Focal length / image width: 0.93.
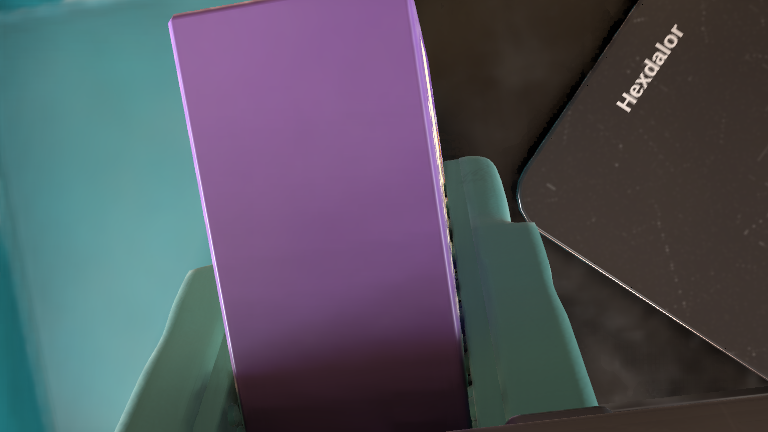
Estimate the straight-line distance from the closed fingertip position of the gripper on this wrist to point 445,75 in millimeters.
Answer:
192

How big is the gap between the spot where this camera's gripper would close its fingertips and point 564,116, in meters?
0.184

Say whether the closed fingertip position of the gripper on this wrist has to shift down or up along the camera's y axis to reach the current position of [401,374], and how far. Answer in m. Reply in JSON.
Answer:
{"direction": "down", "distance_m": 0.022}

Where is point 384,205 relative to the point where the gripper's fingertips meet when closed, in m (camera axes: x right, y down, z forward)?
(0.002, -0.001, -0.061)

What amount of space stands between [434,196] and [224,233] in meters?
0.028

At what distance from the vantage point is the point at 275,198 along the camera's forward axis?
92mm

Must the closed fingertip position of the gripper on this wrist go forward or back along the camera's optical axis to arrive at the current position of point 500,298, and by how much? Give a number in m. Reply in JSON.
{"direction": "back", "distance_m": 0.051}

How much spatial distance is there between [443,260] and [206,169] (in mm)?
33

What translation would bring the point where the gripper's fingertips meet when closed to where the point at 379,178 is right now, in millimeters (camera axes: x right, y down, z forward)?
(2, -4, -62)

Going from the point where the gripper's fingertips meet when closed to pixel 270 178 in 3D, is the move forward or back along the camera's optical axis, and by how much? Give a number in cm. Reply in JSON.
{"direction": "back", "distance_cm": 6.1}

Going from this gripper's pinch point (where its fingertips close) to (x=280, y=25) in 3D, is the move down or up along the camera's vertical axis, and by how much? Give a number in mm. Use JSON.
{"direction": "up", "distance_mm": 23}

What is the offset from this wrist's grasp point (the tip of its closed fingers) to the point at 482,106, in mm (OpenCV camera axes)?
(48, -50, 179)

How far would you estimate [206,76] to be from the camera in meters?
0.091

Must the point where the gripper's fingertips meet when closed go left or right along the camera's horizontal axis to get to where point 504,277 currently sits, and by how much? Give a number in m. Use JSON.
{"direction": "right", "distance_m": 0.020}

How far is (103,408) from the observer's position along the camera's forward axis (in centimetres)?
36.4

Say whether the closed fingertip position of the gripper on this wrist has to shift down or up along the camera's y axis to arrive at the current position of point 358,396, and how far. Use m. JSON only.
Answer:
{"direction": "down", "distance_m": 0.025}

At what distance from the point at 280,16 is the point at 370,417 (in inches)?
2.10

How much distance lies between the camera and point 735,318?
0.317m

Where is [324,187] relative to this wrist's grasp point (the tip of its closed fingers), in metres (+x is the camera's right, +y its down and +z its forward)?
(-0.005, -0.003, -0.061)

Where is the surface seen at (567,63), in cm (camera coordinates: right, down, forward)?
(8.4, -7.0, 32.6)
